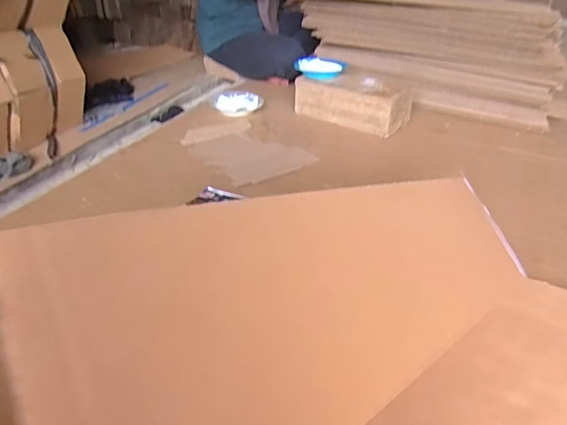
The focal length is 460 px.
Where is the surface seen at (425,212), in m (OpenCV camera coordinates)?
(0.260, -0.002, 0.823)

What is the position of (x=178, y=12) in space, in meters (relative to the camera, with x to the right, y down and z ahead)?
(-0.537, -1.036, 2.300)

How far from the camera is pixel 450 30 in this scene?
160.7cm

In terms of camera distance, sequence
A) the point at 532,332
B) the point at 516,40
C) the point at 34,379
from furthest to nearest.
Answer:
1. the point at 516,40
2. the point at 532,332
3. the point at 34,379

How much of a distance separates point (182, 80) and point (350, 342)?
1.732 meters

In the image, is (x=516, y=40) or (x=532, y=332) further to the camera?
(x=516, y=40)

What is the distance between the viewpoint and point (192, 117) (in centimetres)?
163.0

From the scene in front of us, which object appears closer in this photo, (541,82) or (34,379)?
(34,379)

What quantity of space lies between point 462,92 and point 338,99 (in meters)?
0.494

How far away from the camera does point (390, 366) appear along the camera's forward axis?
0.538 metres

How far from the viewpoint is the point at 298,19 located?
1.958 meters

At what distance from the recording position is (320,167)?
1416mm

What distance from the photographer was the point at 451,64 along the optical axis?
1666mm

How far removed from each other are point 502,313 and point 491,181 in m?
0.528

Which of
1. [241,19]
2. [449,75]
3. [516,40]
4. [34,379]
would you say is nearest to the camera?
[34,379]

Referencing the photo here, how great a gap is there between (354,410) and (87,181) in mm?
1090

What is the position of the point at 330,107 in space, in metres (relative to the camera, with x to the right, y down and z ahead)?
(0.172, -0.390, 1.636)

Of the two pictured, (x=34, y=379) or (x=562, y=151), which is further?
(x=562, y=151)

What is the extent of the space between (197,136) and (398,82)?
33.57 inches

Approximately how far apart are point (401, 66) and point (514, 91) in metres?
0.430

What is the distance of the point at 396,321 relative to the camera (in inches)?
23.57

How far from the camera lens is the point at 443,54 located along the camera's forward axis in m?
1.660

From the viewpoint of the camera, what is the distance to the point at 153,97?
180.9 centimetres
